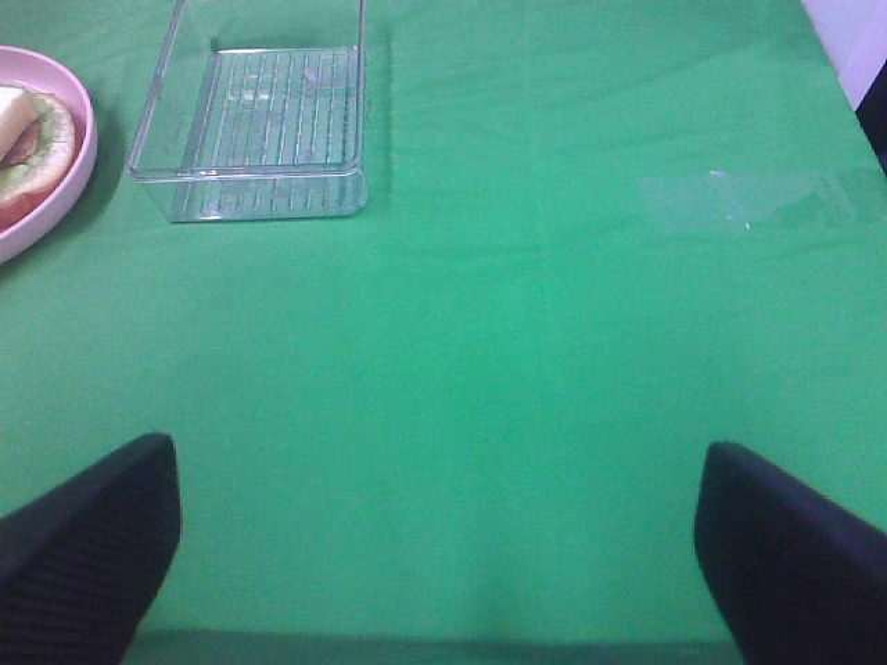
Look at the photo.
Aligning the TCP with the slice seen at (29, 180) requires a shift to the left.
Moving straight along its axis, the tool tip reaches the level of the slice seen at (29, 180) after 33 centimetres.
